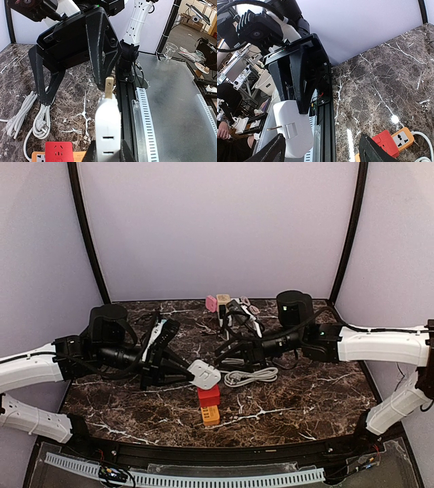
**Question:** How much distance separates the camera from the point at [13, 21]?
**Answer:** In this image, the depth of the point at [13, 21] is roughly 61.6 centimetres.

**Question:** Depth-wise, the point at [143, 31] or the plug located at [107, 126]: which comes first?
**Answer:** Out of the point at [143, 31] and the plug located at [107, 126], closest to the camera is the plug located at [107, 126].

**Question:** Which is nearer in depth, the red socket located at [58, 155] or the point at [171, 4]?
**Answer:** In this photo, of the red socket located at [58, 155] and the point at [171, 4], the one closer to the camera is the red socket located at [58, 155].

